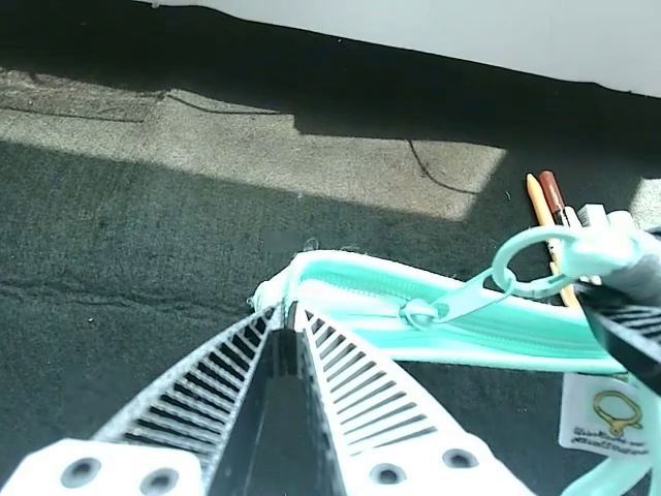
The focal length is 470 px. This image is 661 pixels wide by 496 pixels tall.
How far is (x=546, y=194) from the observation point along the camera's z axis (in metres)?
0.370

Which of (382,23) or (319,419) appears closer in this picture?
(319,419)

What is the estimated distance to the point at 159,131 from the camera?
0.372m

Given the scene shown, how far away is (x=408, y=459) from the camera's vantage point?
7.5cm

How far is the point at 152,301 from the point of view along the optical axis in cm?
31.1

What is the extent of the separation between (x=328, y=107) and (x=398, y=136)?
0.064m

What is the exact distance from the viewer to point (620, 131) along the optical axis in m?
0.405

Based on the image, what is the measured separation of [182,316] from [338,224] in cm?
12.8

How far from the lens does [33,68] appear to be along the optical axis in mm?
388

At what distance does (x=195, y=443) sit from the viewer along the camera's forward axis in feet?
0.277

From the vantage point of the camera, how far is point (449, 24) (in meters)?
0.409

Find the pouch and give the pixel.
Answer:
[485, 333]

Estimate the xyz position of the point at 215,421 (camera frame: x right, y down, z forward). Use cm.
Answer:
(-2.1, 3.4, 9.0)

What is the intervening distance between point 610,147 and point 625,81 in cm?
9.1

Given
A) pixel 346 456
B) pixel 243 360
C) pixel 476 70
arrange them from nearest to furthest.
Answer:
pixel 346 456
pixel 243 360
pixel 476 70

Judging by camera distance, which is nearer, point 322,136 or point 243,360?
point 243,360

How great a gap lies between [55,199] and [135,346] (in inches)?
5.09

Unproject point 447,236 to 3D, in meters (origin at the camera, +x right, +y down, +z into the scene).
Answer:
(0.094, -0.005, 0.352)
